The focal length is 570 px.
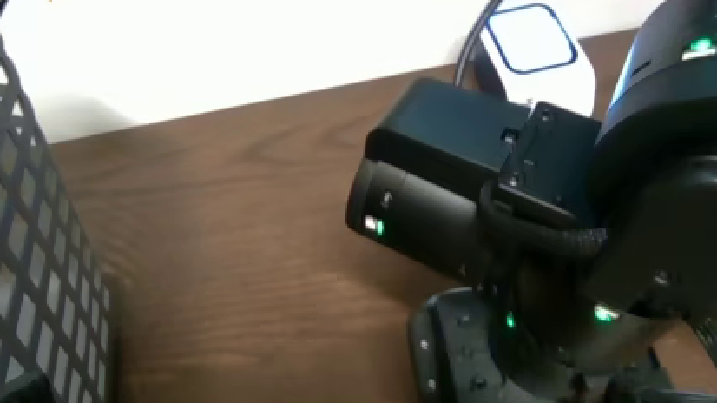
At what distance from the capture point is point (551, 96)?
1.780 ft

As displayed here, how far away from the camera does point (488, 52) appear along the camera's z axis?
562 millimetres

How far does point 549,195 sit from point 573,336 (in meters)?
0.059

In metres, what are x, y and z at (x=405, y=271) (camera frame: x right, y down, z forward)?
(0.038, 0.058, 0.469)

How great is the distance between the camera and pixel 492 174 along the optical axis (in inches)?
7.58

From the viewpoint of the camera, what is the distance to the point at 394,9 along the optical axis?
0.633 meters

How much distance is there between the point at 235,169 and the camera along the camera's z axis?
1.914ft

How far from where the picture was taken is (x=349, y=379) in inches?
15.83

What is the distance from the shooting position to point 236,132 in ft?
2.063

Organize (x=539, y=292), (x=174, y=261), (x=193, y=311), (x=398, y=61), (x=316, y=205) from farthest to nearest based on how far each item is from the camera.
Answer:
(x=398, y=61) → (x=316, y=205) → (x=174, y=261) → (x=193, y=311) → (x=539, y=292)

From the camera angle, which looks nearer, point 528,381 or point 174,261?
point 528,381

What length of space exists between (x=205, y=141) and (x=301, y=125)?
10.9 cm

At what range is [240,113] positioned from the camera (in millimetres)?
657

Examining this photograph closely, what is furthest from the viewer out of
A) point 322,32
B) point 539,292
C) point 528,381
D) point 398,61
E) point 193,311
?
point 398,61

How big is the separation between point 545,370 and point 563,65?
385mm

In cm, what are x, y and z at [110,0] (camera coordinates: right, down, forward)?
(-25.7, -20.8, 56.7)

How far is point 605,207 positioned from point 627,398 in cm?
8.9

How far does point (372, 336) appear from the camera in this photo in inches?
16.81

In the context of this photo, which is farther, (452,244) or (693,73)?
(452,244)

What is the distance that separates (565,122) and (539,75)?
14.15 inches

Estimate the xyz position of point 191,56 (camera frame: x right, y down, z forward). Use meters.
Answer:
(-0.187, -0.163, 0.622)

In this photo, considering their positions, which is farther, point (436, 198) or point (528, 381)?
point (528, 381)

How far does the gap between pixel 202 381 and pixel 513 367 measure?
0.817 ft
